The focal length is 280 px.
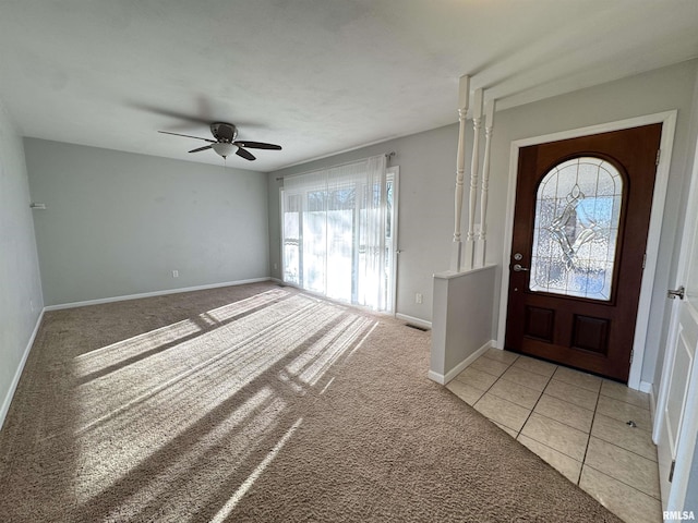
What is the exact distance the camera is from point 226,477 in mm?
1449

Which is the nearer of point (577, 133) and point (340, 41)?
point (340, 41)

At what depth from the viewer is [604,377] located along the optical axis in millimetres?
2432

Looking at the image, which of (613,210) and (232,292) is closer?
(613,210)

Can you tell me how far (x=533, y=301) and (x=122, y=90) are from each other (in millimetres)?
4261

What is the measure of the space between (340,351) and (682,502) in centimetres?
229

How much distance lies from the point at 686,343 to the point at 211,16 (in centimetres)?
295

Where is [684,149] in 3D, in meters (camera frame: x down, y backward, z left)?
(-0.79, -2.01, -2.37)

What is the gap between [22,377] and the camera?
2.38m

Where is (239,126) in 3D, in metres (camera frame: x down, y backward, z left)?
(-1.62, -3.42, 1.32)

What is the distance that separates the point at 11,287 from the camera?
2432 millimetres

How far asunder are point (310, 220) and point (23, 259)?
361 cm

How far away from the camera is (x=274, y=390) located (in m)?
2.22

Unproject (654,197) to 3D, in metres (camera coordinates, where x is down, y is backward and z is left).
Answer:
(-0.48, -2.13, -2.30)

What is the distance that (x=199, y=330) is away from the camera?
3457 mm

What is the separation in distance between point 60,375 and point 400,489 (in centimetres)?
291

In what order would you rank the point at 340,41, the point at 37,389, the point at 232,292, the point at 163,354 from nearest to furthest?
1. the point at 340,41
2. the point at 37,389
3. the point at 163,354
4. the point at 232,292

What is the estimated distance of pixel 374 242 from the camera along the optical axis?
13.3 feet

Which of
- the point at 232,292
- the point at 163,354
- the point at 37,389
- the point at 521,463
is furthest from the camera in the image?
the point at 232,292

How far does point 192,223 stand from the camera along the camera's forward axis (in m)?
5.41

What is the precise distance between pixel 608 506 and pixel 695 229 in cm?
149

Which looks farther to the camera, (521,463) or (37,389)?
(37,389)

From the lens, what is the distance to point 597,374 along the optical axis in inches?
97.3
